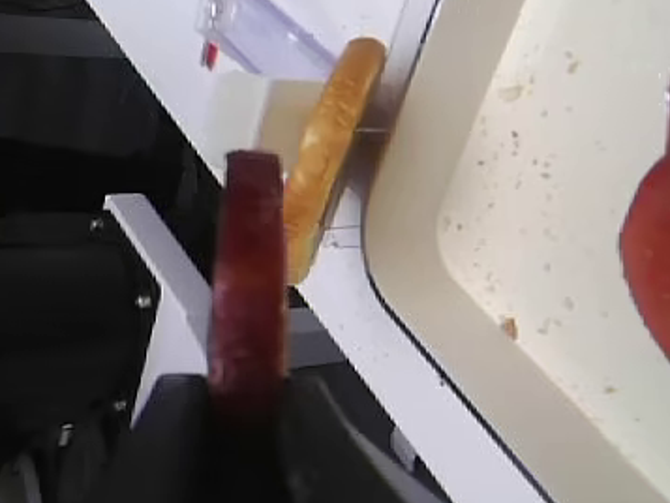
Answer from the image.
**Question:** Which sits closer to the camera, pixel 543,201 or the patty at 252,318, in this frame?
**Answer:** The patty at 252,318 is nearer.

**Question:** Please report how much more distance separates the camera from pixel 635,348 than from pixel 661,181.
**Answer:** 0.044 m behind.

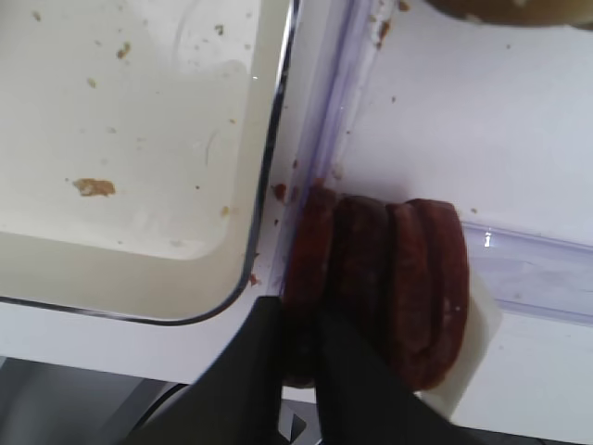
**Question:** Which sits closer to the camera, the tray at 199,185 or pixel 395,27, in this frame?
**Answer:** Pixel 395,27 is nearer.

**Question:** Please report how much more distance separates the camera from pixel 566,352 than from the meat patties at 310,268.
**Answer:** 0.088 m behind.

